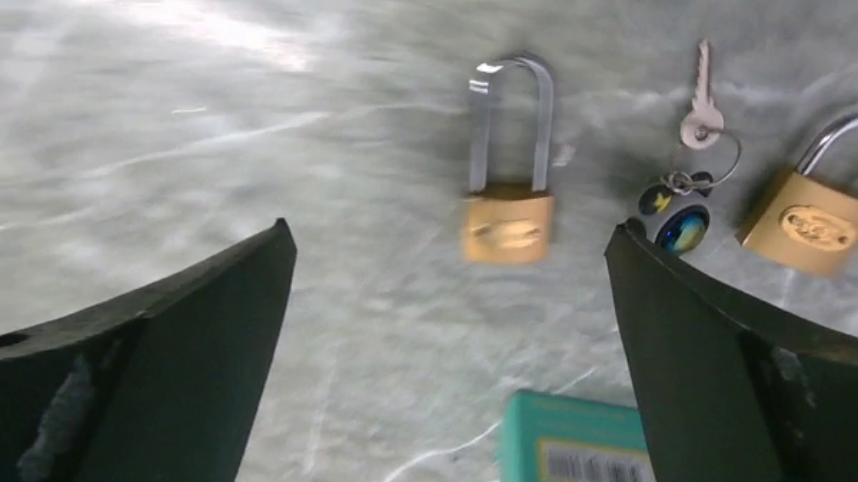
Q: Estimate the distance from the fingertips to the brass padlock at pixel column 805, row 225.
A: roughly 126 millimeters
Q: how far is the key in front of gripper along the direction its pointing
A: roughly 49 millimeters
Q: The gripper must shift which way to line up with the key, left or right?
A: right
